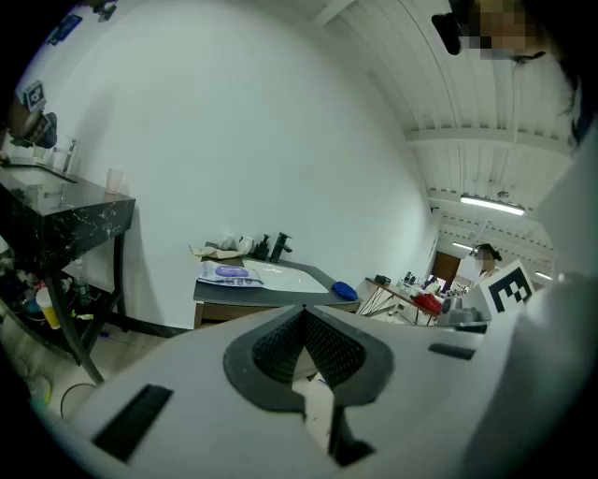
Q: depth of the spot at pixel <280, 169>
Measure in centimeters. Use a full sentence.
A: Along the camera's viewing axis, the spot at pixel <280, 169> is 76.2 cm out.
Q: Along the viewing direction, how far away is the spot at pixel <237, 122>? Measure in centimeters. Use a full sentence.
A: The depth of the spot at pixel <237, 122> is 56.0 cm.
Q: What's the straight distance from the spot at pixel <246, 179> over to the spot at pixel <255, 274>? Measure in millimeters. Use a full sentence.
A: In the real scene, the spot at pixel <246, 179> and the spot at pixel <255, 274> are separated by 494 mm, point to point.
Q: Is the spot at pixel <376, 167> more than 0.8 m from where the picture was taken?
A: yes
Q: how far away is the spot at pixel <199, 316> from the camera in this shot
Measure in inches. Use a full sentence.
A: The spot at pixel <199, 316> appears at a camera distance of 11.2 in.
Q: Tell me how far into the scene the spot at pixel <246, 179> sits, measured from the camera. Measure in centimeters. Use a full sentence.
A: Measured from the camera, the spot at pixel <246, 179> is 68.0 cm away.
